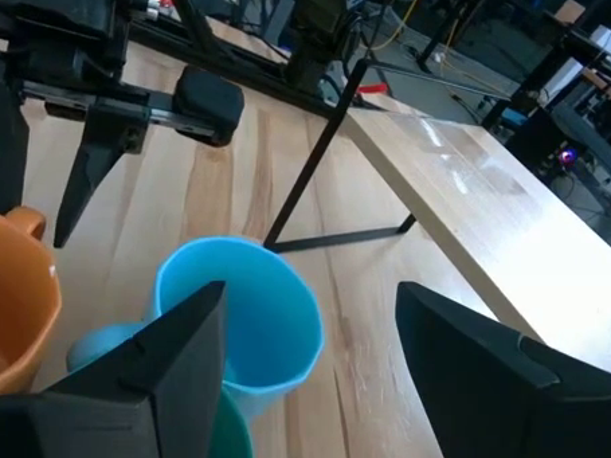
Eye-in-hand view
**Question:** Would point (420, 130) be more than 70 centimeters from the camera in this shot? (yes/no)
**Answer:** No

